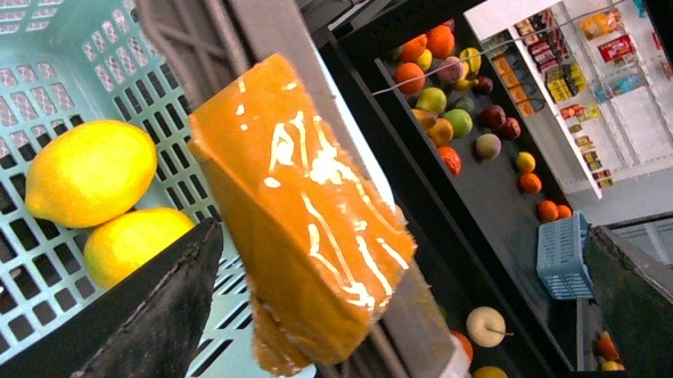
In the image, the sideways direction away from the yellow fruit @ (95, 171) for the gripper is right.
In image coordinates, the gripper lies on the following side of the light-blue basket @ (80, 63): right.
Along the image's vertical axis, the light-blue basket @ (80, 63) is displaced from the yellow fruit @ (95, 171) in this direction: up.
